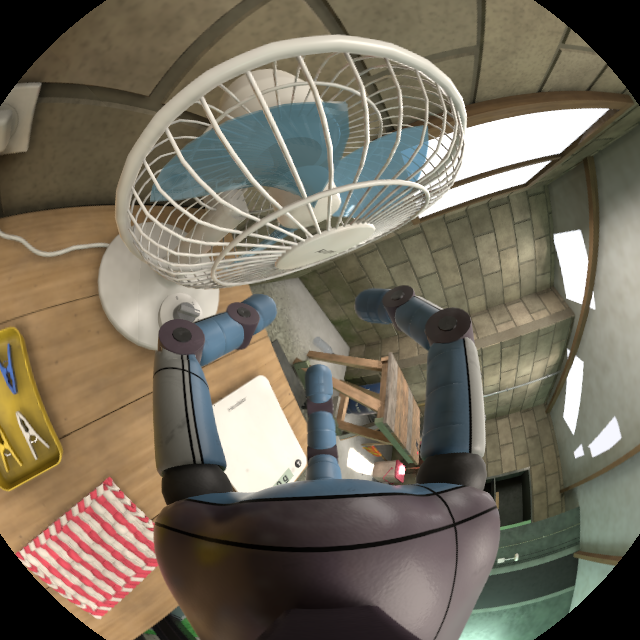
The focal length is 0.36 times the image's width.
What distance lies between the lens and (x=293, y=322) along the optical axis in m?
1.929

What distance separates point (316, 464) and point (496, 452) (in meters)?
3.441

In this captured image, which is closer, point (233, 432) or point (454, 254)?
point (233, 432)

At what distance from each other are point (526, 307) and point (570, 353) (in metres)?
0.678

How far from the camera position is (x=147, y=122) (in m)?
0.145

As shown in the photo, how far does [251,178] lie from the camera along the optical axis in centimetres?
6.4

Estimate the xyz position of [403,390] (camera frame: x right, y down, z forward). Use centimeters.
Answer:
(56.5, 47.7, 145.1)

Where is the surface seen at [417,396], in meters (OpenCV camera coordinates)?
(1.080, 0.847, 2.320)

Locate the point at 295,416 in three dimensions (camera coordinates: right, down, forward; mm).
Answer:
(-52, 206, 464)

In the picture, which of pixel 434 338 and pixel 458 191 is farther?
pixel 458 191

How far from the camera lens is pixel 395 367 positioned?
4.633 feet

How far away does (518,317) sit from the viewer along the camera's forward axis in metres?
1.587

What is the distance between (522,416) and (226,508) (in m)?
3.723

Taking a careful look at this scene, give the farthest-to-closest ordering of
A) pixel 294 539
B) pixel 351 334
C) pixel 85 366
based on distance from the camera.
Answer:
pixel 351 334 > pixel 85 366 > pixel 294 539

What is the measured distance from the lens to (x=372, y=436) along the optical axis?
1586 millimetres

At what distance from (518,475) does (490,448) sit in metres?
0.595

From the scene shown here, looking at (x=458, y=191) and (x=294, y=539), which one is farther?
(x=458, y=191)

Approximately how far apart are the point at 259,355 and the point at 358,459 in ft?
7.573

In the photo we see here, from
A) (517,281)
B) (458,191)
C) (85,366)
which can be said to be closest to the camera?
(85,366)

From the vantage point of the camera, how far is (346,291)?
2.165 metres

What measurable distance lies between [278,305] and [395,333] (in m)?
1.290

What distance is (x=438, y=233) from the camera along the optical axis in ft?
5.175

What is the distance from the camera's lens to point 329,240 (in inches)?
5.55
